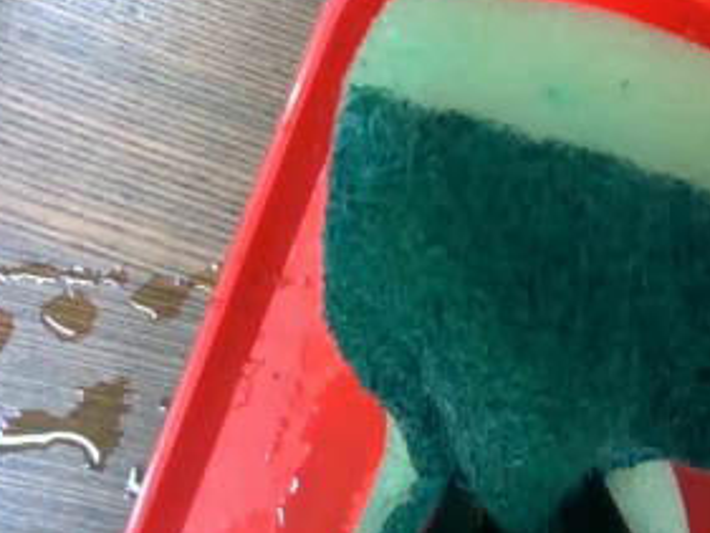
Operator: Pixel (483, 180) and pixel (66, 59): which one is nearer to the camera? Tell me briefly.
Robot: pixel (483, 180)
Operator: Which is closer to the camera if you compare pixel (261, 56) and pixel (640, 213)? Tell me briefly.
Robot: Pixel (640, 213) is nearer the lens.
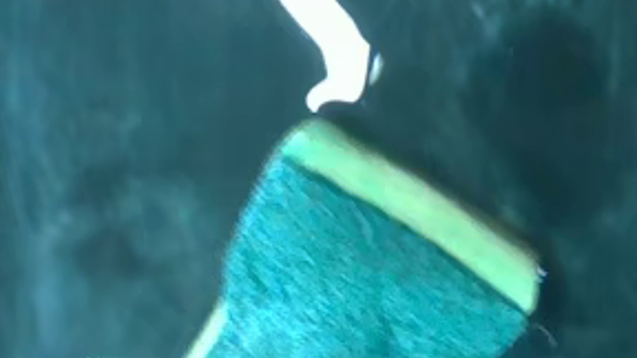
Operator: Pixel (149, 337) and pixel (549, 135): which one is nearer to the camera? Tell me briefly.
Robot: pixel (549, 135)
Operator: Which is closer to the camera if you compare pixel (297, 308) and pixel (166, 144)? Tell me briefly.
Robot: Pixel (297, 308) is nearer the lens.
